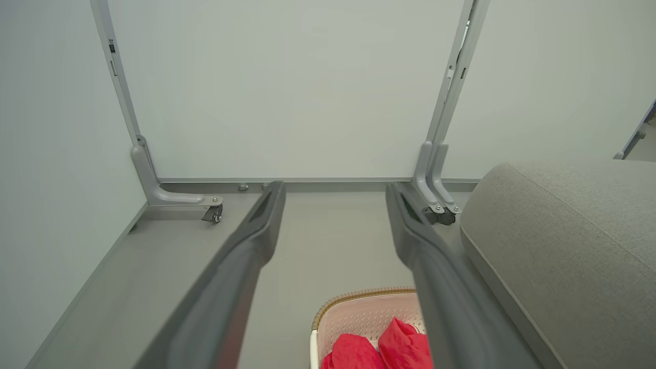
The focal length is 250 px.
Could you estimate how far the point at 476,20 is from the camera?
0.74 m

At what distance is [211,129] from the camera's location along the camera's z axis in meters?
0.79

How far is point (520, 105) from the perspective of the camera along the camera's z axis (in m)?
0.89

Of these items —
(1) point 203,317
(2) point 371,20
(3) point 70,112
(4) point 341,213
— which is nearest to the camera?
(1) point 203,317

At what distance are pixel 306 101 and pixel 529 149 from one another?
92.9 centimetres

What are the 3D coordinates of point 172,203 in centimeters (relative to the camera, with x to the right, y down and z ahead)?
(-46.6, 8.0, 74.3)

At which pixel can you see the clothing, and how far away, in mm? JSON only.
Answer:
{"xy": [378, 349], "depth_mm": 483}

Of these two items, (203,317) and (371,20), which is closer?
(203,317)

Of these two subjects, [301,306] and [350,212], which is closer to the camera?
[301,306]

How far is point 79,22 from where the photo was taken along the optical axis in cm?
46.2

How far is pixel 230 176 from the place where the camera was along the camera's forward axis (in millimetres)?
883

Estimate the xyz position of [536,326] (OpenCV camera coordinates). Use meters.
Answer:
(0.405, 0.291, 0.463)

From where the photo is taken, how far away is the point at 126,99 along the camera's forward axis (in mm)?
679

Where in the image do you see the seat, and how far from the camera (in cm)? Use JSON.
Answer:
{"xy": [568, 236], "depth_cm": 42.8}

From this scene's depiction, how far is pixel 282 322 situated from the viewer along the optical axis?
1.829 feet

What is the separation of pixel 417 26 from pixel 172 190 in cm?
96.8

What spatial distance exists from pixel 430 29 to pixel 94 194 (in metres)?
0.96

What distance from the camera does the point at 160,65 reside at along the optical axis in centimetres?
67.4

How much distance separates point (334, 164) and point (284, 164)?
0.596 ft
